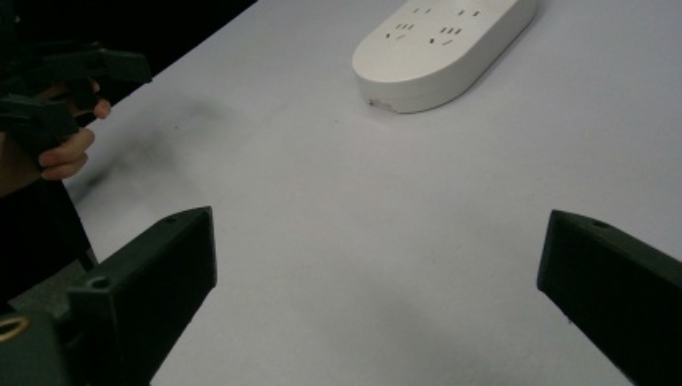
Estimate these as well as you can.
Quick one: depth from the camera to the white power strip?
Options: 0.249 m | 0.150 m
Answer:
0.249 m
